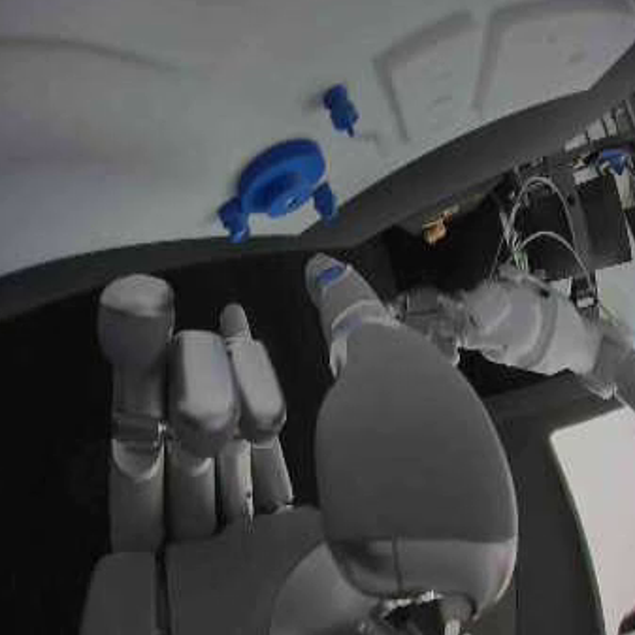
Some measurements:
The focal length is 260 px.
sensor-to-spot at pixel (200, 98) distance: 8.0 cm
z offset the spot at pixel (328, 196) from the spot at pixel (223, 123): 11.6 cm
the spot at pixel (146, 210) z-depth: 11.8 cm
